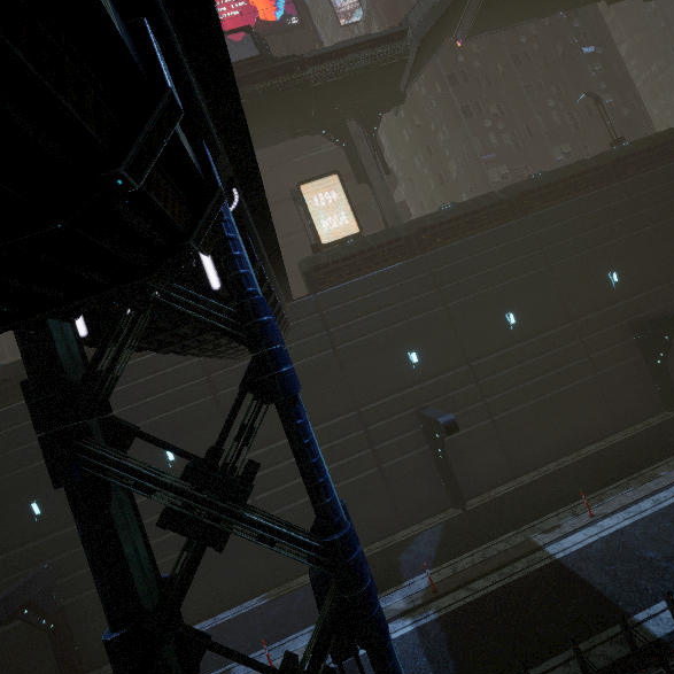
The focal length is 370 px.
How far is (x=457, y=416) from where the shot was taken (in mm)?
17912

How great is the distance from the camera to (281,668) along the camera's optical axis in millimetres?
4996

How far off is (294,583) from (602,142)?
4028cm

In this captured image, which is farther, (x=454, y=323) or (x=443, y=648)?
(x=454, y=323)

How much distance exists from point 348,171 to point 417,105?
1102 cm

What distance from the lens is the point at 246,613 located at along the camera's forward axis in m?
15.8

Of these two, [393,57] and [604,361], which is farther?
[393,57]

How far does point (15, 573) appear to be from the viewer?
16261mm

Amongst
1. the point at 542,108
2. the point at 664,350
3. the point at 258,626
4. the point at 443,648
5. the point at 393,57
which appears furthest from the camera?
the point at 542,108

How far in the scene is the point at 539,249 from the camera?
19145 mm

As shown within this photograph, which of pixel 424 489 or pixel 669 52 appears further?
pixel 669 52

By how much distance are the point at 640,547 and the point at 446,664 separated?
6.80 m

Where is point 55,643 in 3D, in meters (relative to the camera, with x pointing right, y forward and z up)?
(-11.46, 15.34, -12.48)

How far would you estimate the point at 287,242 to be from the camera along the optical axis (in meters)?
29.0

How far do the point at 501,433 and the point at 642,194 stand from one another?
594 inches

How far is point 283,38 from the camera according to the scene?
28.7 m

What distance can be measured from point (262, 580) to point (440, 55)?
39026 mm

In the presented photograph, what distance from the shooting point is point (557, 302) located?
19.0 m

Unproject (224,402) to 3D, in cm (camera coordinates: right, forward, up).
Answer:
(-523, 1722, -303)

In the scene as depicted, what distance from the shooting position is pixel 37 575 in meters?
15.4

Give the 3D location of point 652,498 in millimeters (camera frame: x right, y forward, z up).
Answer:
(11140, 12984, -5695)

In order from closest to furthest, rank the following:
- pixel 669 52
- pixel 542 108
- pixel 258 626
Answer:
pixel 258 626 < pixel 542 108 < pixel 669 52

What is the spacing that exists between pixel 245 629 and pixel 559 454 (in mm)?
16166
